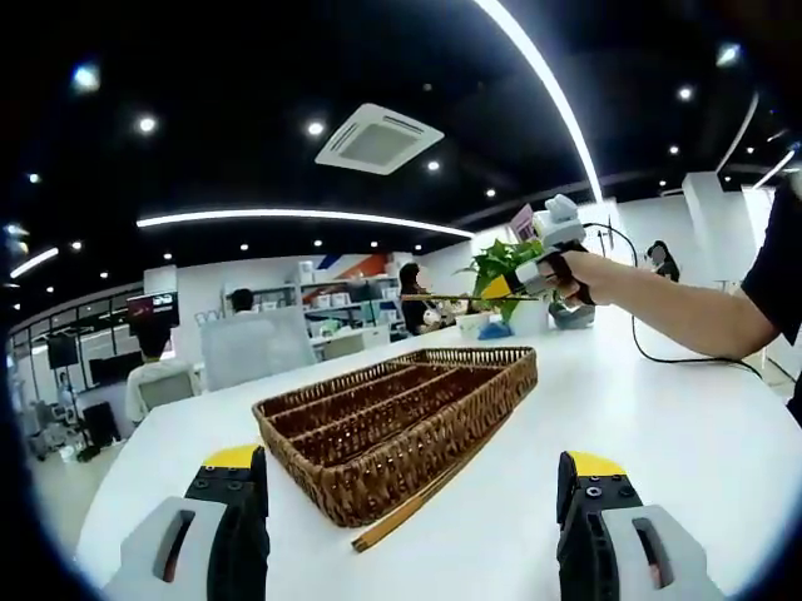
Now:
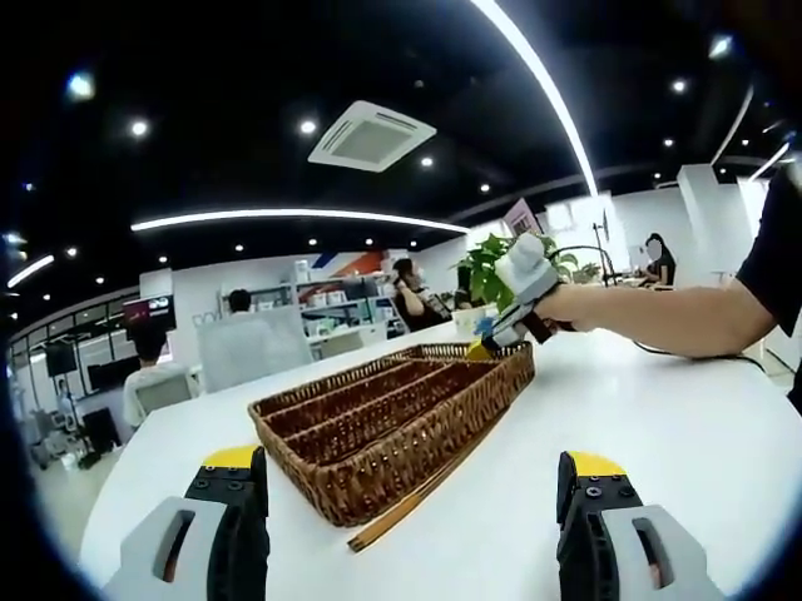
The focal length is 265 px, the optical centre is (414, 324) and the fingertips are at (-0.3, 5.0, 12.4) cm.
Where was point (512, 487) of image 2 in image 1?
[513, 490]
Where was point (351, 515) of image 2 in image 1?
[355, 516]
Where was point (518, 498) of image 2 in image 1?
[518, 501]
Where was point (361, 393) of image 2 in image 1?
[365, 396]
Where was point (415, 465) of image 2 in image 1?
[419, 468]
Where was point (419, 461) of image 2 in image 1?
[422, 464]
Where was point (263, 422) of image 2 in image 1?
[268, 422]
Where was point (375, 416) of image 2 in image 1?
[379, 418]
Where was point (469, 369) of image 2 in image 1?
[473, 375]
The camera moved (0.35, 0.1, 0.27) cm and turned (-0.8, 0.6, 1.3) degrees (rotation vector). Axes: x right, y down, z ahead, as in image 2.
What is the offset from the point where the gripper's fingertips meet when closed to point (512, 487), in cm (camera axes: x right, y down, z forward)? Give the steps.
In image 1: (513, 490)
Lens distortion: too large to triangulate
Depth ≈ 15.1 cm
Right of the camera ≈ 6.9 cm
Down from the camera ≈ 11.5 cm
Offset = (right, down, depth) − fingertips = (6.9, 11.5, 15.1) − (-0.3, 5.0, 12.4) = (7.2, 6.5, 2.7) cm
Between the fingers? no
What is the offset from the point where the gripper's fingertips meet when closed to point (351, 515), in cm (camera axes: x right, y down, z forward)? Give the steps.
In image 1: (355, 516)
Lens distortion: too large to triangulate
Depth ≈ 13.9 cm
Right of the camera ≈ -4.2 cm
Down from the camera ≈ 12.7 cm
Offset = (right, down, depth) − fingertips = (-4.2, 12.7, 13.9) − (-0.3, 5.0, 12.4) = (-3.9, 7.7, 1.5) cm
Between the fingers? no
